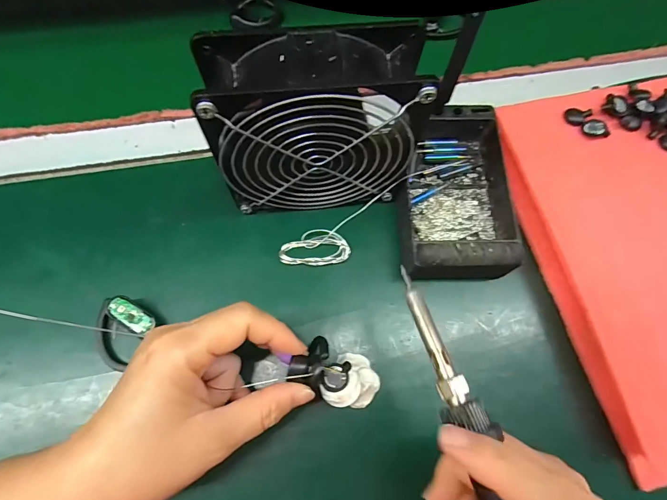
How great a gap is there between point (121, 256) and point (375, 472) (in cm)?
22.6

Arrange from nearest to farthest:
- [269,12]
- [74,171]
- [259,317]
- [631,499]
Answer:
[259,317], [631,499], [74,171], [269,12]

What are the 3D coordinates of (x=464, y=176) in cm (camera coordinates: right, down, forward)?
(10.1, -5.7, 28.9)

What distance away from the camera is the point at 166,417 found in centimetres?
15.8

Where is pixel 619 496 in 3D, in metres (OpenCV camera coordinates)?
(0.175, 0.152, 0.228)

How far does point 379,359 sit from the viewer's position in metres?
0.252

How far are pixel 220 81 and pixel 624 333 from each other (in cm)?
27.8

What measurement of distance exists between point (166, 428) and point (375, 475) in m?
0.136

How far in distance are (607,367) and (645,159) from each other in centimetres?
16.0

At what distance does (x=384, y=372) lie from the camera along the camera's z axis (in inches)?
9.78

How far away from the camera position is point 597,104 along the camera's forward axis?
0.288m

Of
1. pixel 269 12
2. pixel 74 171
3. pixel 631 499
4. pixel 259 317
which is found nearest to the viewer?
pixel 259 317

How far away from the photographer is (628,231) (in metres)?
0.258

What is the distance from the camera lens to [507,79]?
32.5 cm

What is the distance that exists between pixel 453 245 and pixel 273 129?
0.132 metres

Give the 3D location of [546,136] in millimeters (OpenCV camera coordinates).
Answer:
(159, -84, 281)

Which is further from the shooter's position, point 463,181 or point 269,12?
point 269,12

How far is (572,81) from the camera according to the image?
0.322 m

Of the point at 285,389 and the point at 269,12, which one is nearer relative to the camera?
the point at 285,389

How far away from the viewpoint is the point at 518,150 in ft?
0.908

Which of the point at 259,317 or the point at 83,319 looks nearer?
the point at 259,317

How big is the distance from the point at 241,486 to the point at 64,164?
10.58 inches

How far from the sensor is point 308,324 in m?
0.254
